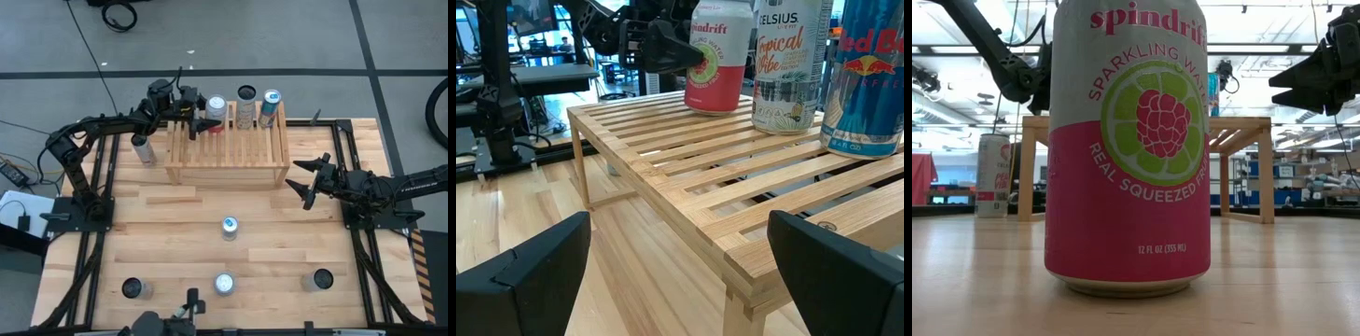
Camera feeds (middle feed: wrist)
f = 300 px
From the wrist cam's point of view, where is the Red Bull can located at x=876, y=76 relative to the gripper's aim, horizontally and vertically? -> 13.6 cm right and 4.5 cm up
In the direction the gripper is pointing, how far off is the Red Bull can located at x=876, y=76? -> 10.9 cm
